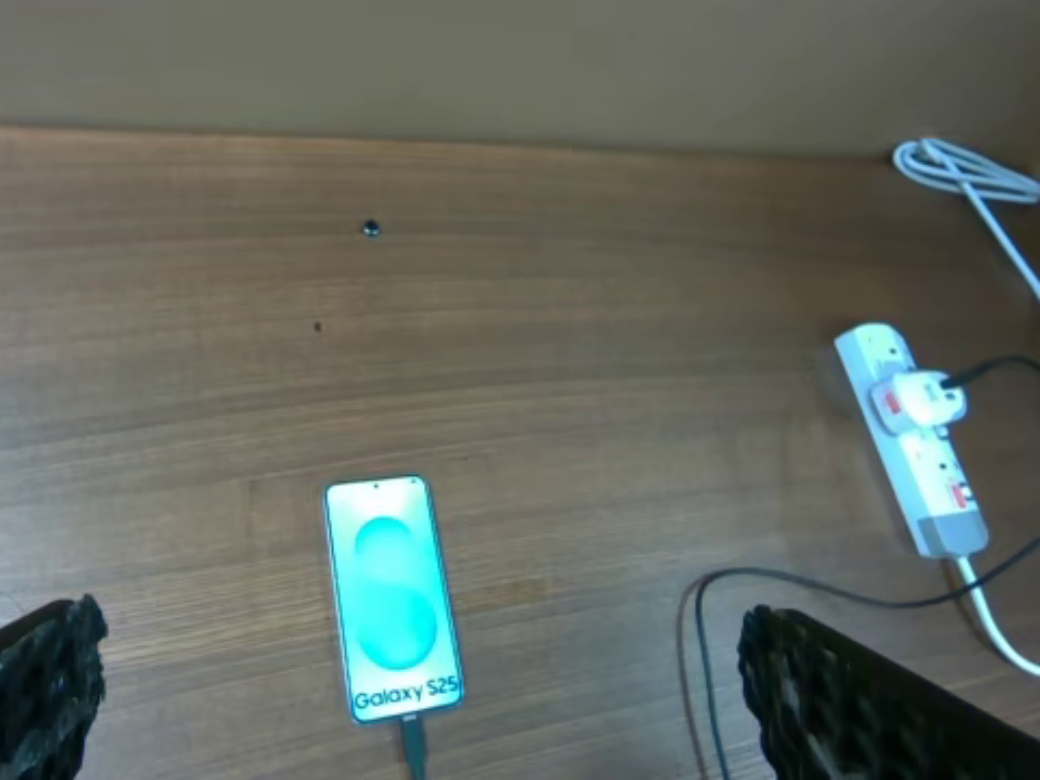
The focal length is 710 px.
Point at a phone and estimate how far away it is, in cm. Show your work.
Position in the image: (397, 631)
Edge pixels: (374, 480), (409, 712)
Apparent span = sqrt((409 - 374)**2 + (712 - 480)**2) = 235 px
Physical span ~ 14.2 cm
Depth = focal length * physical span / apparent span = 710 * 14.2 / 235 = 42.9 cm
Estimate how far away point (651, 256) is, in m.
0.618
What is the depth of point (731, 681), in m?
0.485
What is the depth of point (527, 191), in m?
0.609
